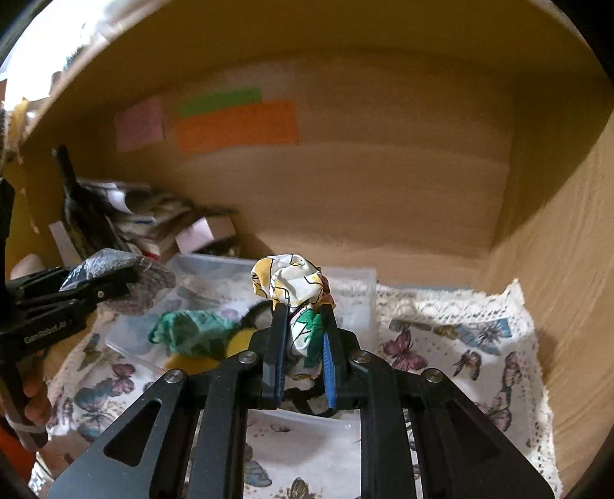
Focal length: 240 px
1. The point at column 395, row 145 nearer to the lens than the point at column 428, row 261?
Yes.
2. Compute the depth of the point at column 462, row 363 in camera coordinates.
0.189m.
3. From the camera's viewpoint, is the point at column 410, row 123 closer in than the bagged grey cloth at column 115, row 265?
No.
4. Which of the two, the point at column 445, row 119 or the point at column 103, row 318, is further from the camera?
The point at column 103, row 318.
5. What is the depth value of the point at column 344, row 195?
0.325m.
